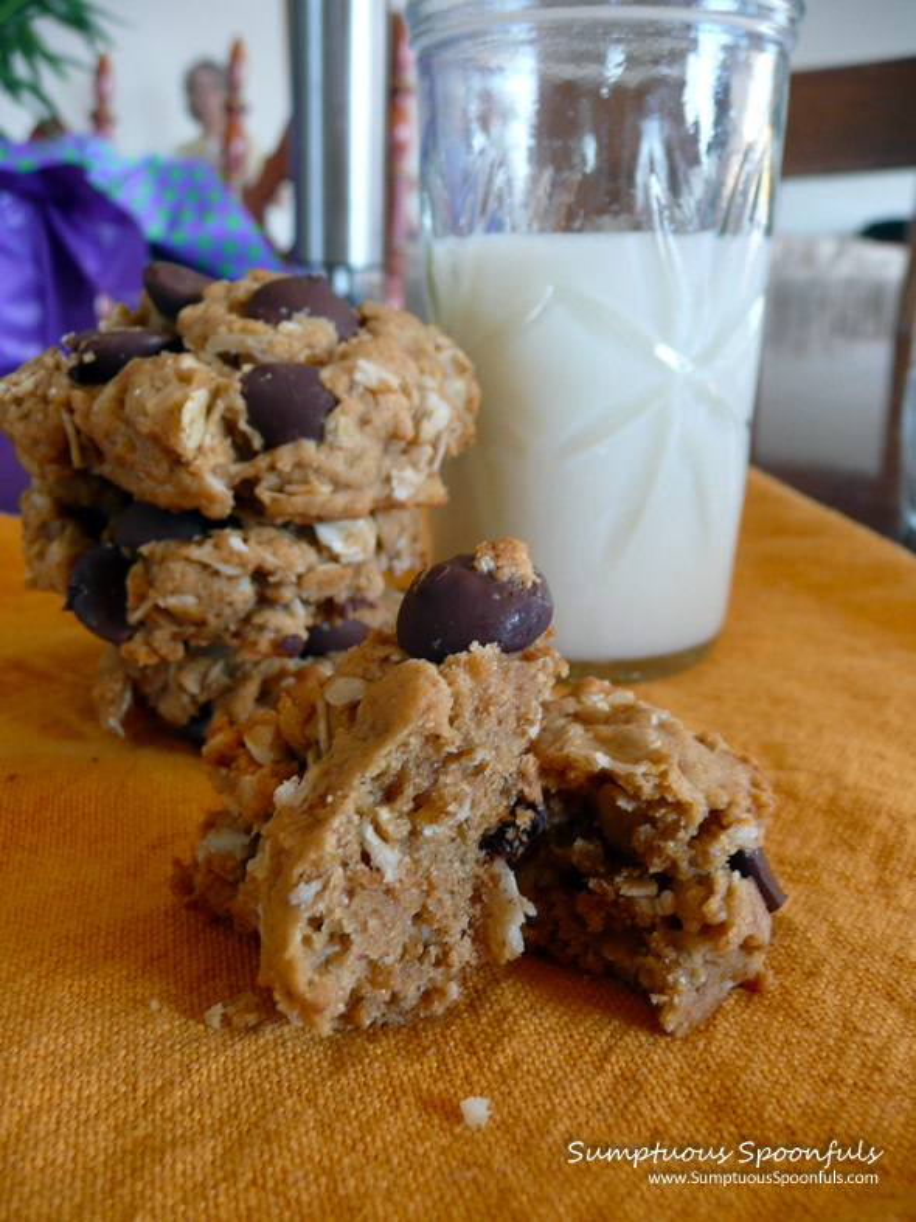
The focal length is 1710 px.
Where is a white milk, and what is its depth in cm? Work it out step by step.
Location: (607, 423)
Edges: (586, 233), (635, 656)
Apparent span = √((635 - 586)² + (656 - 233)²) = 426 px
Physical span ≈ 6.1 cm
Depth = focal length · physical span / apparent span = 1710 · 6.1 / 426 = 24.5 cm
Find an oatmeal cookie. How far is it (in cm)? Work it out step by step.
Location: (388, 801)
Edges: (291, 1016), (510, 541)
Apparent span = √((510 - 291)² + (1016 - 541)²) = 523 px
Physical span ≈ 4.9 cm
Depth = focal length · physical span / apparent span = 1710 · 4.9 / 523 = 16.0 cm
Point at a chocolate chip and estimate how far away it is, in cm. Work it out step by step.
Location: (469, 611)
Edges: (398, 615), (551, 606)
Apparent span = √((551 - 398)² + (615 - 606)²) = 153 px
Physical span ≈ 1.5 cm
Depth = focal length · physical span / apparent span = 1710 · 1.5 / 153 = 16.8 cm
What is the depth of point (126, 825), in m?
0.197
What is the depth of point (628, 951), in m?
0.168
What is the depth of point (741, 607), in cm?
29.3
